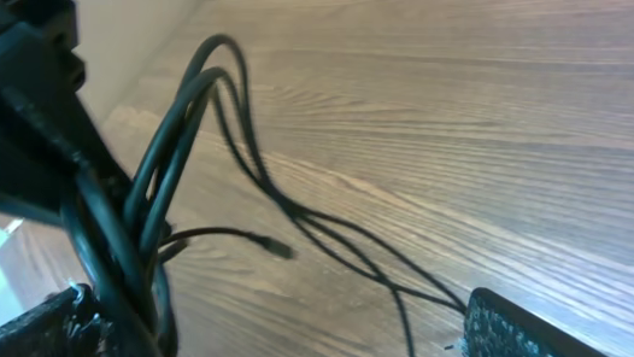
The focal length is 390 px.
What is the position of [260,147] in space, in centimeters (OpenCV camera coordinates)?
(-8.9, -4.9, 61.4)

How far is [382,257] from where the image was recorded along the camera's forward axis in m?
0.435

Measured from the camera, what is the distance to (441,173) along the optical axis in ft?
1.504

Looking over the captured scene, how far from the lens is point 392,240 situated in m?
0.440

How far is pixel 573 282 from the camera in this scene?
1.154 ft

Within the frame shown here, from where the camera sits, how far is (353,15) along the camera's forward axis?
697mm

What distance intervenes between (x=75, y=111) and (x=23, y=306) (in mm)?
749

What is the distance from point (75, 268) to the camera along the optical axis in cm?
65.7

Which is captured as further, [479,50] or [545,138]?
[479,50]

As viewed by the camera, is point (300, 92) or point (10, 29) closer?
point (10, 29)

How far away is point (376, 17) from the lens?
665 mm

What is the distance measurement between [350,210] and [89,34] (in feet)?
2.550

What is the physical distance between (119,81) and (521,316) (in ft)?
3.445

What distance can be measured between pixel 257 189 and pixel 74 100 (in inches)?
18.02

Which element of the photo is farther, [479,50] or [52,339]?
[479,50]

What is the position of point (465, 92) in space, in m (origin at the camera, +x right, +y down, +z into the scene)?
(0.188, -0.110, 0.504)

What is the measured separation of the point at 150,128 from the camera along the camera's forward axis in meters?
0.797

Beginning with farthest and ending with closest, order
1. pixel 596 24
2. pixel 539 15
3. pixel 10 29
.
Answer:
pixel 539 15, pixel 596 24, pixel 10 29

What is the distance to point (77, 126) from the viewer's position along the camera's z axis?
4.41 inches

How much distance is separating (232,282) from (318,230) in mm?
132

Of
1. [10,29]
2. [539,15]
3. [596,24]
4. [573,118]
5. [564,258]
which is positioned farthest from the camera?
[539,15]

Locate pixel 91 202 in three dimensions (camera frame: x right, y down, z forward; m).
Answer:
(-0.063, 0.007, 0.105)

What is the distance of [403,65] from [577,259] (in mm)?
336
